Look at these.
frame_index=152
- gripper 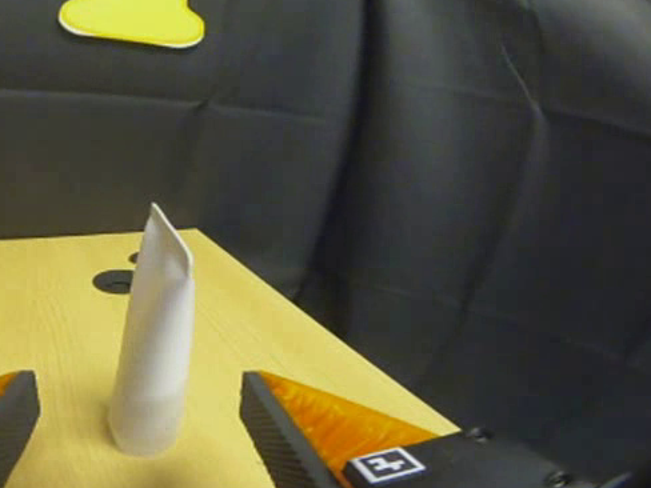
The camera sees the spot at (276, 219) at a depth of 63.0 cm.
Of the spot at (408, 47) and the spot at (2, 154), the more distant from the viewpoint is the spot at (408, 47).
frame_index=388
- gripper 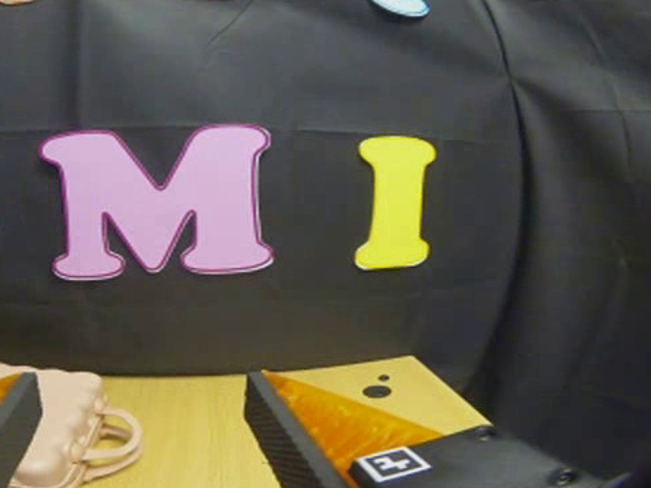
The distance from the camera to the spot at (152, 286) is 62.6 cm.
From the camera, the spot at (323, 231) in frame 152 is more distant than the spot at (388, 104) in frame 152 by 11.9 cm.
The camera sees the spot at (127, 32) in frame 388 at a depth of 51.5 cm.
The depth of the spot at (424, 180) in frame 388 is 78.9 cm.
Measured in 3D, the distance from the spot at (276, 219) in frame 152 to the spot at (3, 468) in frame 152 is 57.4 cm.
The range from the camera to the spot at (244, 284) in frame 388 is 68.9 cm.
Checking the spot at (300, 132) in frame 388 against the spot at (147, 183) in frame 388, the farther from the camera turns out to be the spot at (300, 132) in frame 388.
